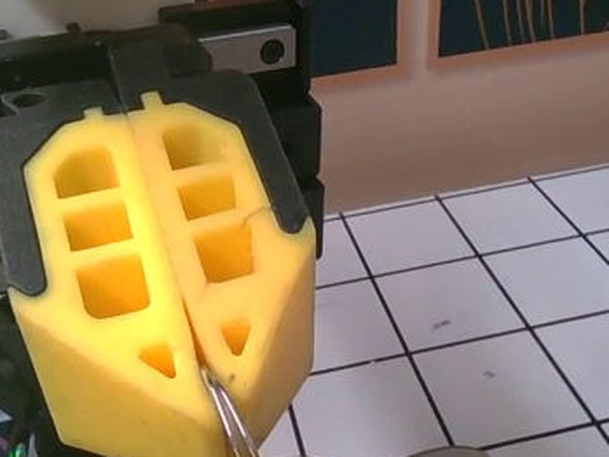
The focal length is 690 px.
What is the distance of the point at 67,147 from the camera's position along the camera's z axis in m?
0.119

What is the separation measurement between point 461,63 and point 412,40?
6.1 centimetres

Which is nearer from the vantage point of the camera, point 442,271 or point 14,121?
point 14,121

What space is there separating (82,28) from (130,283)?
0.072m

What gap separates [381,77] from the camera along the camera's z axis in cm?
72.0

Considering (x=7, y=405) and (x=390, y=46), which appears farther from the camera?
(x=390, y=46)

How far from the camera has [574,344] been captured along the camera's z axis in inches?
20.90

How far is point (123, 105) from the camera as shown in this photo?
12.8cm

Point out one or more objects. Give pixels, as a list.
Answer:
- thin metal keyring (239, 438)

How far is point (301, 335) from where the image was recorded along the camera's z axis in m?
0.117

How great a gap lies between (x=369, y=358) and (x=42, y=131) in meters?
0.440

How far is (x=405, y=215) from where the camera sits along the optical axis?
0.693 meters

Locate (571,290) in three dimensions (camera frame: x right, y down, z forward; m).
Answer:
(0.223, 0.053, 0.583)

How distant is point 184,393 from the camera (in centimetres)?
9.7

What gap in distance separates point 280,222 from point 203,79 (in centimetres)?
3.6

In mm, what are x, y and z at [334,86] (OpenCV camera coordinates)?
(29, -141, 716)

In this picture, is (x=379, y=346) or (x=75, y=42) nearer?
(x=75, y=42)

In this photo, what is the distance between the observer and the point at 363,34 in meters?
0.693
